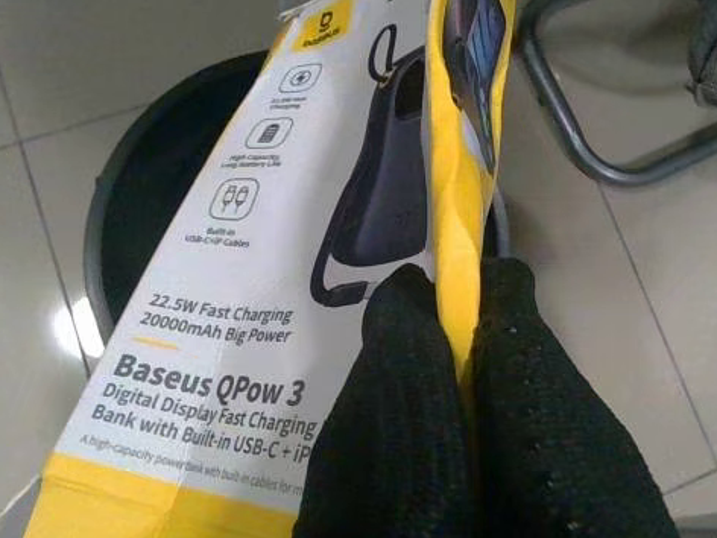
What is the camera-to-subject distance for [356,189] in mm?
147

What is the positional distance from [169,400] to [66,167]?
0.554m

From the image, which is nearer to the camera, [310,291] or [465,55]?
[465,55]

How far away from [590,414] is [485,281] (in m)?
0.026

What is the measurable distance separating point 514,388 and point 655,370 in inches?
25.76

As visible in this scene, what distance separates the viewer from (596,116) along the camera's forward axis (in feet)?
2.170

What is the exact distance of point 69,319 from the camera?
60.2 centimetres

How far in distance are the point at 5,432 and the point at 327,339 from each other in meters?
0.574

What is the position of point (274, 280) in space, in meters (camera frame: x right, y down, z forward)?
(-0.019, 0.003, 0.146)

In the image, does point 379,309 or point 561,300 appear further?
point 561,300

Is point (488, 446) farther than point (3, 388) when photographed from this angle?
No

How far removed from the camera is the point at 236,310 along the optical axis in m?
0.147

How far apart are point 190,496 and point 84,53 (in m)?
0.622

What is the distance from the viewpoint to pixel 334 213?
14.8 centimetres

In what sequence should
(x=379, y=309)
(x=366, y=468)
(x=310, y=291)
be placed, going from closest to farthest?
(x=366, y=468)
(x=379, y=309)
(x=310, y=291)

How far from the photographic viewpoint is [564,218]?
64.5 centimetres

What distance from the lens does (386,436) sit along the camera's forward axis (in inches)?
2.39

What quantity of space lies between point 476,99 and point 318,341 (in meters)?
0.057

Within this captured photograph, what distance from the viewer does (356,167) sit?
151 millimetres

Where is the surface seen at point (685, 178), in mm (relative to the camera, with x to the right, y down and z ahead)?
(367, -101, 660)

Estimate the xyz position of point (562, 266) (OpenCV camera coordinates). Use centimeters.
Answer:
(21.8, -0.2, 64.1)

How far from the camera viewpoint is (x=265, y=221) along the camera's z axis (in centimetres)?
16.0

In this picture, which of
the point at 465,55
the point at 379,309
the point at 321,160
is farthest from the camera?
the point at 321,160
